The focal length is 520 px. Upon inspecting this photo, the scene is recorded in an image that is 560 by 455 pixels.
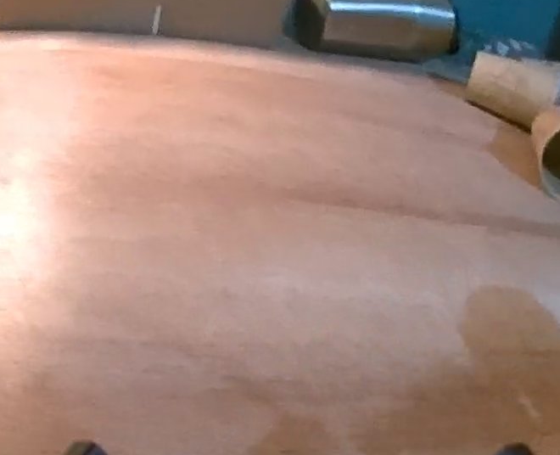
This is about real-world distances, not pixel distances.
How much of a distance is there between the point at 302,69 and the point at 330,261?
0.248 m

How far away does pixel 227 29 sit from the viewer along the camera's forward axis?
0.437 metres

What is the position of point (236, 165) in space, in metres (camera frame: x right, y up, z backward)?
(-0.024, 0.034, -0.285)

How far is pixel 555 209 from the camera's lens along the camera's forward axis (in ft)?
1.165

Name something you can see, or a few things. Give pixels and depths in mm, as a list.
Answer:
- steel flask (376, 19): 471 mm
- wooden table (130, 290): 196 mm

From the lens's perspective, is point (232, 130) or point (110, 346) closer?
point (110, 346)

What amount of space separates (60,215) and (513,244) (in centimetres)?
25.2

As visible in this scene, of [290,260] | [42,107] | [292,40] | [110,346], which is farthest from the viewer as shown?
[292,40]

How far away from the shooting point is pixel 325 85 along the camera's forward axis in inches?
16.39

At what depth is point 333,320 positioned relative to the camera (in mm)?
210

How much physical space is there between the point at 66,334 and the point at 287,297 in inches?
3.54

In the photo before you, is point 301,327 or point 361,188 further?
point 361,188

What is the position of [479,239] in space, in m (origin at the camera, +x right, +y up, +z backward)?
(0.116, -0.005, -0.288)

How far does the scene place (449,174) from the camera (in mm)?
346

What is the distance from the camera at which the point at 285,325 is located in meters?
0.201

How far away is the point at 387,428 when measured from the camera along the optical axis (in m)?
0.173

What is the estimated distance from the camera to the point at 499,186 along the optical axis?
0.354 metres

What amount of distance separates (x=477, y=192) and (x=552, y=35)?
429 millimetres
